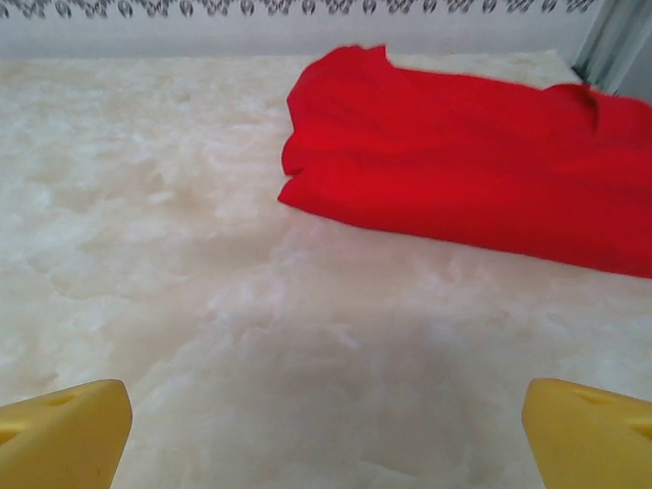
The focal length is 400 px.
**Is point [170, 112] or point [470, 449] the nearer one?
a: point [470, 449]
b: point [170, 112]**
a: point [470, 449]

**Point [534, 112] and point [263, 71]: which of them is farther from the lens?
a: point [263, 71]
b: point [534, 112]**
a: point [263, 71]

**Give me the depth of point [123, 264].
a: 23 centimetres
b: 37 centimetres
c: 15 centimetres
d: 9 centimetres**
a: 23 centimetres

